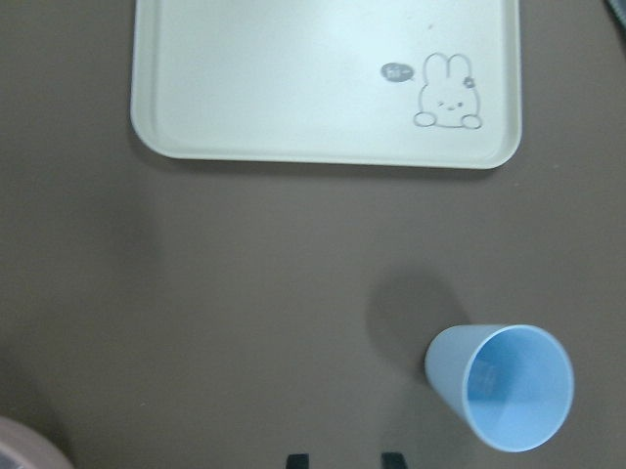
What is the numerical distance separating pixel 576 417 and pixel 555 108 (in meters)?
0.266

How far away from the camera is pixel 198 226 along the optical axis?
1.108ft

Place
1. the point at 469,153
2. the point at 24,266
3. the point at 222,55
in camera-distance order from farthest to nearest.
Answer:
the point at 469,153 → the point at 222,55 → the point at 24,266

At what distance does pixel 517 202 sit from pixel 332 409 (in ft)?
0.753

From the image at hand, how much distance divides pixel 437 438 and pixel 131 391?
9.26 inches

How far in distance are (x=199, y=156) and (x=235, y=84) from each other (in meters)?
0.066

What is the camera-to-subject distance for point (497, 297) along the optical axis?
376 millimetres

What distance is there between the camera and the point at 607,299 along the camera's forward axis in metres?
0.395

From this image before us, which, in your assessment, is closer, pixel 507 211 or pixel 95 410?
pixel 95 410

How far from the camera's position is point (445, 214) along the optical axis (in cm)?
37.3

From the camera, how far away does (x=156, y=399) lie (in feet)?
1.065

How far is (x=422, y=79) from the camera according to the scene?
14.81 inches

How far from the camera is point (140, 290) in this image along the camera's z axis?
328 millimetres

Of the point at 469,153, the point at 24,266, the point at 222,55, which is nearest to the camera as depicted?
the point at 24,266

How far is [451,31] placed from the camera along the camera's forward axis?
0.384 meters

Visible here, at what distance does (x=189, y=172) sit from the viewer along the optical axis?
339 millimetres

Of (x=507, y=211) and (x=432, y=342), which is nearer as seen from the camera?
(x=432, y=342)

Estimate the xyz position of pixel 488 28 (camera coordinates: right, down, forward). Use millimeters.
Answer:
(151, -179, 390)

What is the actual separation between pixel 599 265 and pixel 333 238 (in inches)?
9.38

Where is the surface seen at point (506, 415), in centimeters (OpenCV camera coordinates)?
(13.8, 12.8, 32.5)

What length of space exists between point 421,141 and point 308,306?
16.2 centimetres

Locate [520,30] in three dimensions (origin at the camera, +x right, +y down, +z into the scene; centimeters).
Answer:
(18.1, -18.1, 39.7)

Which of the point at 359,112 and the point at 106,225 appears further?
the point at 359,112
